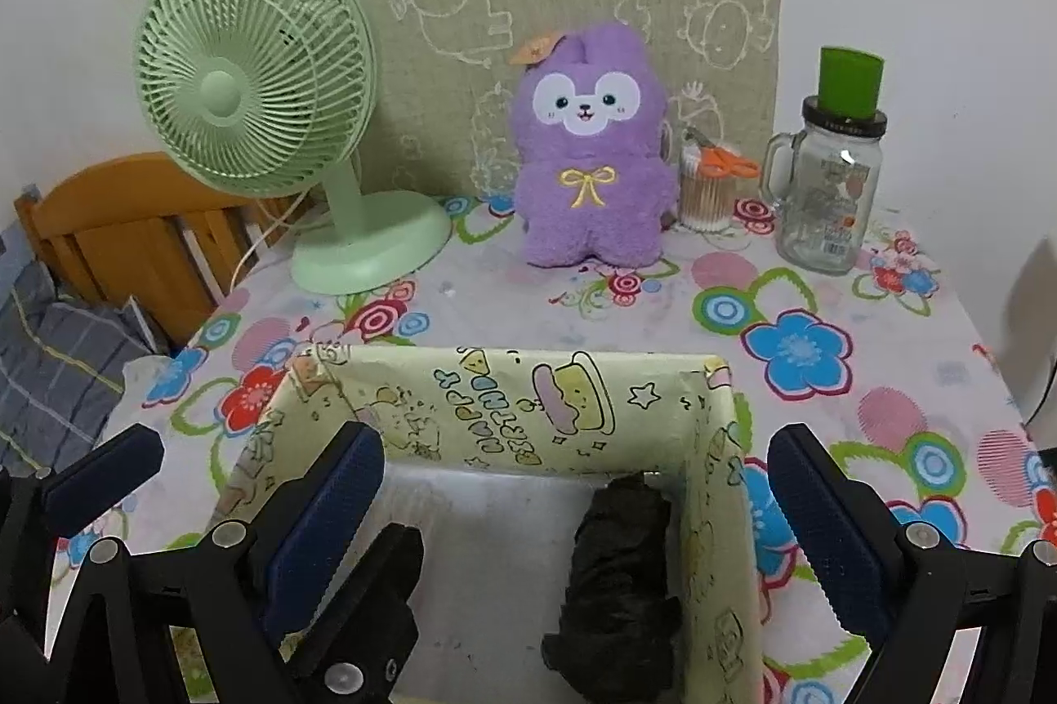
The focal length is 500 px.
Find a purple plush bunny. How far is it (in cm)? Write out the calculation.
Pixel: (594, 188)
Endpoints: (519, 148), (658, 143)
Size in the image = √((658 - 519)² + (148 - 143)²) = 139 px
Real size ≈ 12.0 cm
Depth = focal length · real size / size in the image = 500 · 12.0 / 139 = 43.2 cm
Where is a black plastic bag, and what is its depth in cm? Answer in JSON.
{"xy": [612, 649], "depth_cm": 15.4}
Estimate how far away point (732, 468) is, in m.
0.161
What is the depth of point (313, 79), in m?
0.286
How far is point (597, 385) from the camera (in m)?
0.211
